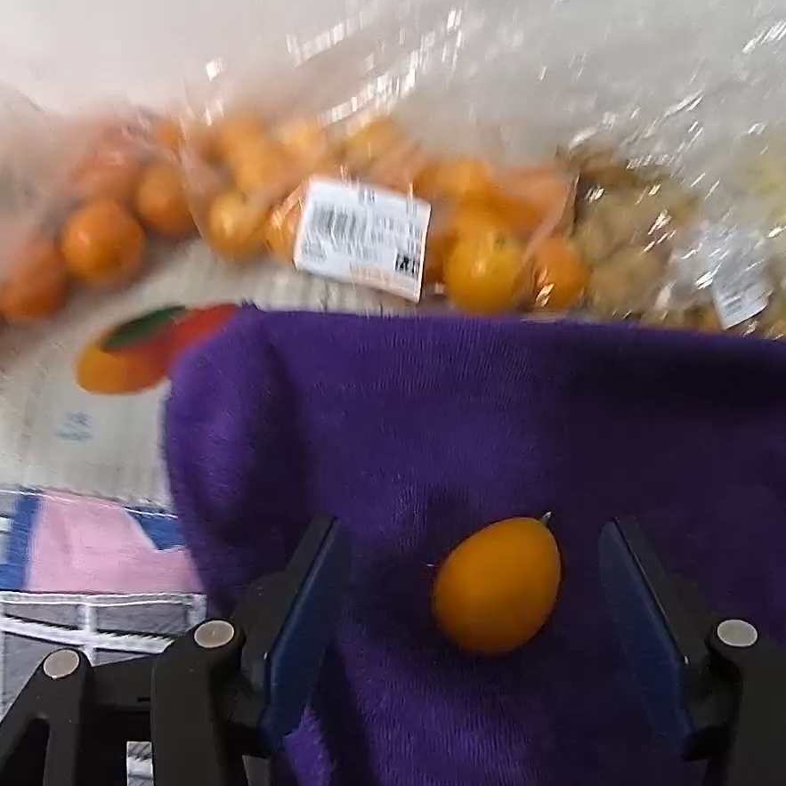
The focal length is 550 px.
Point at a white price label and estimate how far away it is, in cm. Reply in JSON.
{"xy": [365, 238], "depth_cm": 19.8}
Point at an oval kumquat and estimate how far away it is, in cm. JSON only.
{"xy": [496, 585], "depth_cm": 13.4}
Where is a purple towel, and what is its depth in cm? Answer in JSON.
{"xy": [574, 429], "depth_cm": 18.6}
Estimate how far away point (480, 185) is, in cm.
20.6
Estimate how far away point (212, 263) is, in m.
0.222
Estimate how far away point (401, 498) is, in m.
0.169
